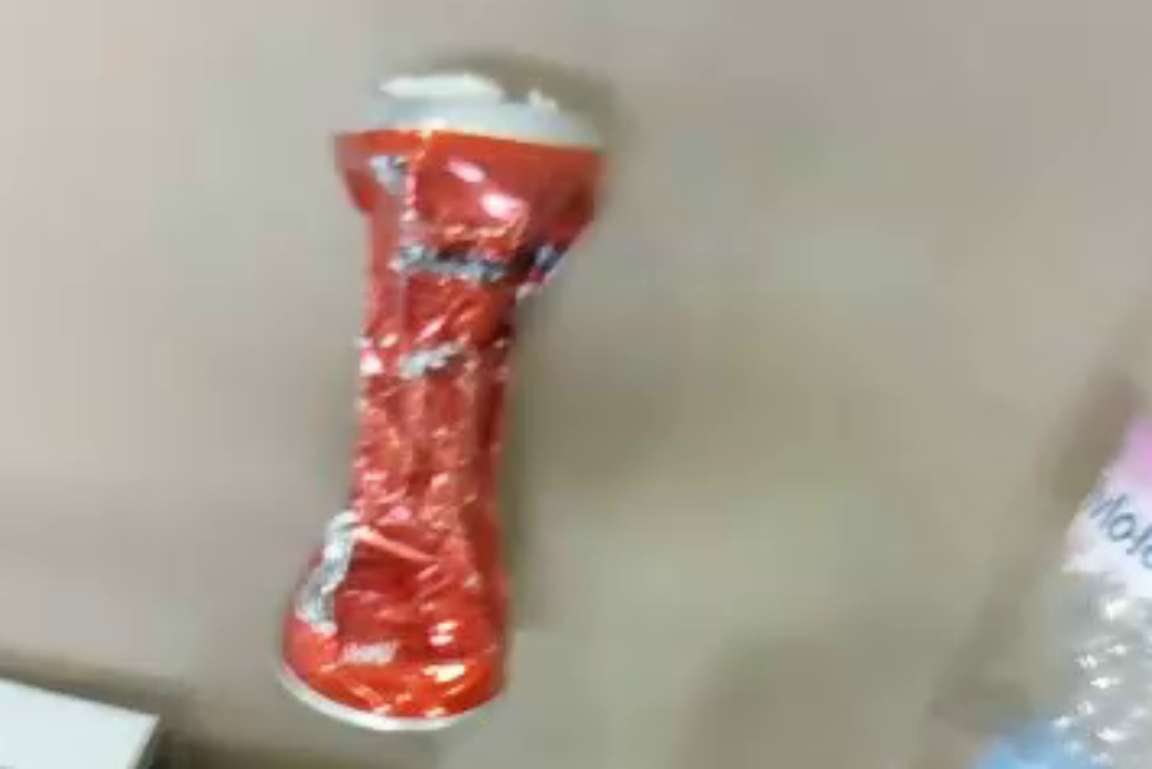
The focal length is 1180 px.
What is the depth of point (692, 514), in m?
0.270
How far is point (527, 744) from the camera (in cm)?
30.0
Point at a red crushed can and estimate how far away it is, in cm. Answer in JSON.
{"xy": [468, 176], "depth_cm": 19.6}
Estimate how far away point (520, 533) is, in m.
0.276
